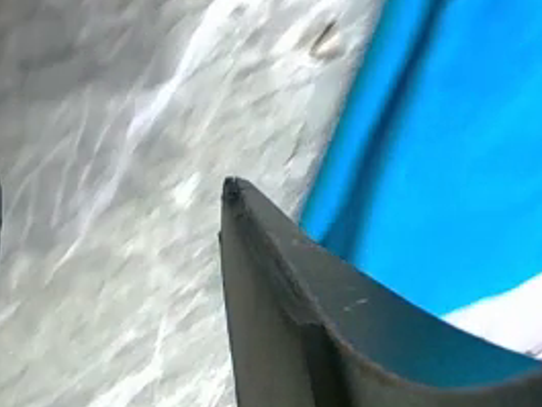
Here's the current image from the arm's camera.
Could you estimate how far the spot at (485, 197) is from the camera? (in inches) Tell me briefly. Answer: Depth: 10.6 inches.
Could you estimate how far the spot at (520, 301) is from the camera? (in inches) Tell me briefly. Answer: Depth: 21.7 inches.
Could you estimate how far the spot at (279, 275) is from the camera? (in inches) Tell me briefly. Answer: Depth: 3.9 inches.
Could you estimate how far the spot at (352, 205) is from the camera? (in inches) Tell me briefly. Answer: Depth: 9.6 inches.
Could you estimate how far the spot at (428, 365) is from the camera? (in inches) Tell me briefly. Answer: Depth: 2.8 inches.
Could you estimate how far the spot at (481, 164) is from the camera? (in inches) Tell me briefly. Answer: Depth: 10.0 inches.
